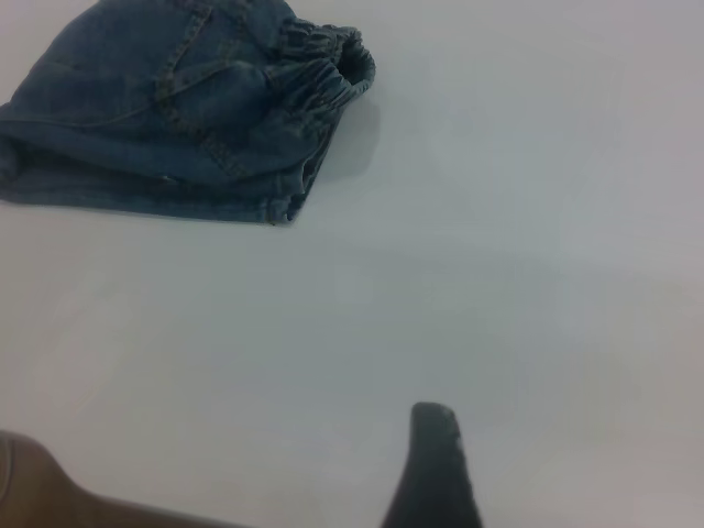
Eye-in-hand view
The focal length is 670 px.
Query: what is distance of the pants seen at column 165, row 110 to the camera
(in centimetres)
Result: approximately 45.1 cm
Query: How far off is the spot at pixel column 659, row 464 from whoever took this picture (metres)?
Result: approximately 0.380 m
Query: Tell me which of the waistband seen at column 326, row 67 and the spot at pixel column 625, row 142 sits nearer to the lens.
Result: the waistband seen at column 326, row 67
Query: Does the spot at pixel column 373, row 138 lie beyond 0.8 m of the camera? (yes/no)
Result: no
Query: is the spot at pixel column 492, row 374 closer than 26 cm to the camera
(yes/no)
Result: no
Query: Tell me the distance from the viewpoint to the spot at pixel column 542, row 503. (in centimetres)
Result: approximately 37.4 cm
